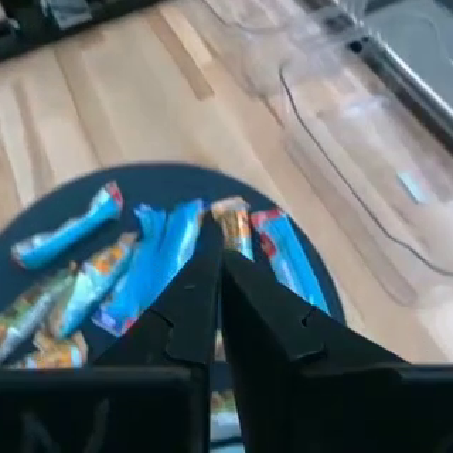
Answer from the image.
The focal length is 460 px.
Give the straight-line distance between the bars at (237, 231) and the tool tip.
About 33.7 cm from the bars at (237, 231).

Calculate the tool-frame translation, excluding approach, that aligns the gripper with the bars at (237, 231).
It's 4.3 cm right and 13.4 cm down in the gripper's frame.

